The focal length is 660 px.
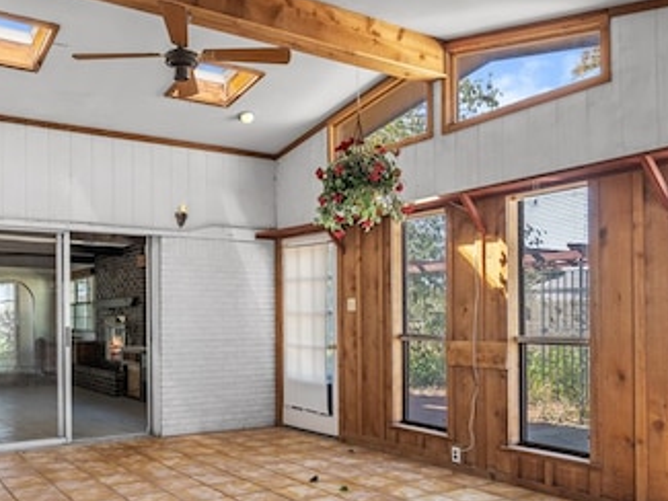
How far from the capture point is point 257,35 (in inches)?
176

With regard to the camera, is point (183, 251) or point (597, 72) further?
point (183, 251)

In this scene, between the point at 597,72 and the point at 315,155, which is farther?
the point at 315,155

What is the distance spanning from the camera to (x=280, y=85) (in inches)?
236

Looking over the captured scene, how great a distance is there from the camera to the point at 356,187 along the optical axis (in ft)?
15.7

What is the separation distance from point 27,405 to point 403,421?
14.8ft

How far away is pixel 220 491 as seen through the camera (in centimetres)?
459

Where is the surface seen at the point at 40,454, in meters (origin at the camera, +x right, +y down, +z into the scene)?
(-2.64, 1.84, 5.52)

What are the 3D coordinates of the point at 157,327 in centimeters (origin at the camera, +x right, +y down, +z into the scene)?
(-185, 80, 670)

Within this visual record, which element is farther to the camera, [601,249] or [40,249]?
[40,249]

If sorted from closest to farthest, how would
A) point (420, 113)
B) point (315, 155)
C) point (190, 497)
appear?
point (190, 497) → point (420, 113) → point (315, 155)

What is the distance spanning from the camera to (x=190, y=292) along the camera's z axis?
691 centimetres

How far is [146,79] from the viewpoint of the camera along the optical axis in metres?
5.56

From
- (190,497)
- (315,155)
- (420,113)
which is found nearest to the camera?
(190,497)

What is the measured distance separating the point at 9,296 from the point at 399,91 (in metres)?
4.50

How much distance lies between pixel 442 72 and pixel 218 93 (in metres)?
2.03

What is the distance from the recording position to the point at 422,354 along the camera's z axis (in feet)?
19.7

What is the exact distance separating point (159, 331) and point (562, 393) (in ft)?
12.5

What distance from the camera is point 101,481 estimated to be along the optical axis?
15.5ft

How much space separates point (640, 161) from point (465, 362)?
1.93 m

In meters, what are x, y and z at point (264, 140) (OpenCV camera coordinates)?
(-0.79, -1.19, 7.29)

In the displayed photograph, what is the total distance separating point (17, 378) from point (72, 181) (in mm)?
2593

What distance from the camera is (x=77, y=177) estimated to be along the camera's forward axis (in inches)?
246
